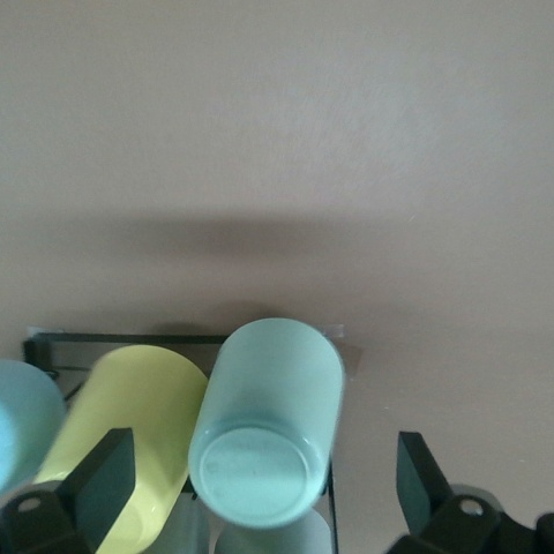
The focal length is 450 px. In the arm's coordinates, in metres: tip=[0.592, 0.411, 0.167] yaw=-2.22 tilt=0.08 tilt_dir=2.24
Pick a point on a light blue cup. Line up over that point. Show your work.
Light blue cup: pixel (267, 424)
Going straight down, the gripper lands at: (272, 420)
Gap right in the picture ≈ -0.003 m
Gap up in the picture ≈ -0.001 m
Picture right, in the arm's axes = (cos(yaw), sin(yaw)) = (cos(-2.22), sin(-2.22)) = (-0.605, -0.797)
Picture up, in the arm's axes = (-sin(yaw), cos(yaw)) = (0.797, -0.605)
Move = gap right * picture right + gap up * picture up = -0.003 * (-0.605, -0.797) + (-0.001) * (0.797, -0.605) = (0.001, 0.003) m
Target = tip + move = (0.592, 0.411) + (0.001, 0.003) = (0.593, 0.414) m
Distance to move = sqrt(0.001^2 + 0.003^2) = 0.003 m
Lined up before moving (within 0.02 m)? 0.003 < 0.02, so yes
